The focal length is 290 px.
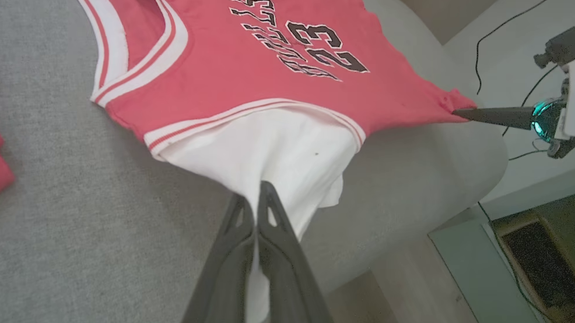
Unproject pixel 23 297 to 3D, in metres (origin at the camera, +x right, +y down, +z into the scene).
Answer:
(-0.139, 0.072, 0.130)

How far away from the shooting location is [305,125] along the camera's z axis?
0.549ft

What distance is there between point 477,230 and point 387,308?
0.371m

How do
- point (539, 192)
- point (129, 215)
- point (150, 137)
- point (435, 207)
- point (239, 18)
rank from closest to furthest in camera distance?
point (150, 137) → point (129, 215) → point (239, 18) → point (435, 207) → point (539, 192)

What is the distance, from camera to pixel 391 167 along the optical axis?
0.355 metres

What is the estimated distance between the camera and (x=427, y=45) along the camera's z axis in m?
0.614

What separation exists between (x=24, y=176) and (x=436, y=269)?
1.019 m

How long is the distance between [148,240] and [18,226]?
0.233 ft

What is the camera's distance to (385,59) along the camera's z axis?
42.4 centimetres

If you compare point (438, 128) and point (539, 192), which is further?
point (539, 192)

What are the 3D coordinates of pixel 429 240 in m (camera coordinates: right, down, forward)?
(0.444, 0.251, 0.942)

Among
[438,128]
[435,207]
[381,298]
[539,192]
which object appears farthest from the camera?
[539,192]

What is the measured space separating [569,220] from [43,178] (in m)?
1.042

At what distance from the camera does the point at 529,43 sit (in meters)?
0.881

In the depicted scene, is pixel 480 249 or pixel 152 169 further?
pixel 480 249

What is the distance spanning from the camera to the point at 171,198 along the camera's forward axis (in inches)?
7.53

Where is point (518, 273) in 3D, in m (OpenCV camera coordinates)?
(0.648, 0.315, 0.846)

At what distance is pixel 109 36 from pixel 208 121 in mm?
129

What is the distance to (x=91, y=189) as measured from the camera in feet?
0.539

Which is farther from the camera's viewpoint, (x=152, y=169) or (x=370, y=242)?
(x=370, y=242)

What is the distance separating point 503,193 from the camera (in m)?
0.976

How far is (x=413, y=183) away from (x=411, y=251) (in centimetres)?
58.6

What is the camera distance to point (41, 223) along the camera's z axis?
0.144 metres
